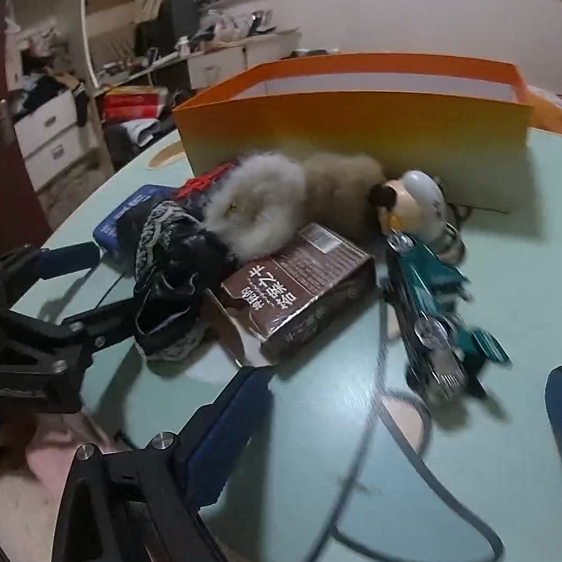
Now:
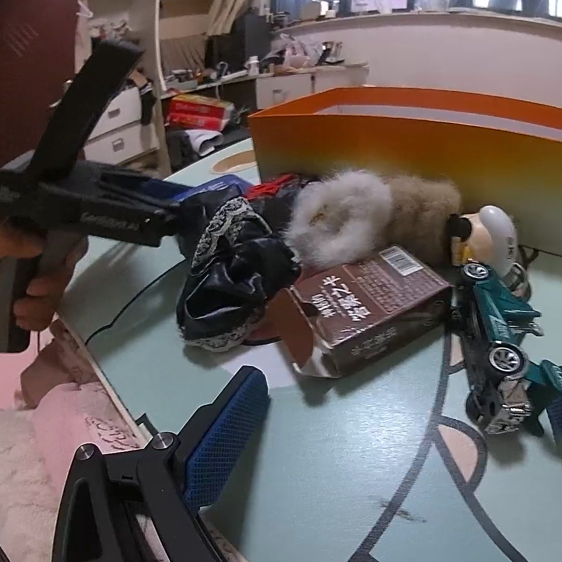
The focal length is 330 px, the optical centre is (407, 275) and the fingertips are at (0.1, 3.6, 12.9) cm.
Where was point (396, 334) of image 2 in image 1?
[326, 312]
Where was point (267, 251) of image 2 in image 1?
[198, 250]
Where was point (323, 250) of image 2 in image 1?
[244, 242]
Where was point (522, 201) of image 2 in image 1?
[452, 160]
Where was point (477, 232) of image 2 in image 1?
[401, 199]
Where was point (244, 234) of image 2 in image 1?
[176, 237]
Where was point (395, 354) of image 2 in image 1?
[328, 330]
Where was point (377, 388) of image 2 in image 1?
[316, 369]
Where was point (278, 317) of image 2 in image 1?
[212, 316]
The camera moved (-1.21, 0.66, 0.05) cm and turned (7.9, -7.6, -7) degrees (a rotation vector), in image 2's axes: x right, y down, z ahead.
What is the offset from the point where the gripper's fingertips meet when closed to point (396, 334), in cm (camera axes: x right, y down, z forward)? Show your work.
Match in image 1: (326, 312)
Lens distortion: too large to triangulate
Estimated depth ≈ 12.5 cm
Right of the camera = (x - centre x) * depth / focal length = (396 - 407) * 12.5 / 330 = -0.4 cm
Down from the camera = (y - centre y) * depth / focal length = (334 - 275) * 12.5 / 330 = 2.2 cm
From the fingertips = (right, down, depth) - fingertips = (-0.4, 2.2, 12.5) - (0.1, 3.6, 12.9) = (-0.5, -1.4, -0.4) cm
Is that point where the fingertips would close? maybe
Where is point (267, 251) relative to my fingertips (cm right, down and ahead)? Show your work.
Match in image 1: (198, 250)
Lens distortion: too large to triangulate
Estimated depth ≈ 13.2 cm
Right of the camera ≈ -6.0 cm
Down from the camera ≈ -1.0 cm
From the fingertips = (right, down, depth) - fingertips = (-6.0, -1.0, 13.2) - (0.1, 3.6, 12.9) = (-6.1, -4.6, 0.3) cm
Is that point where the fingertips would close? no
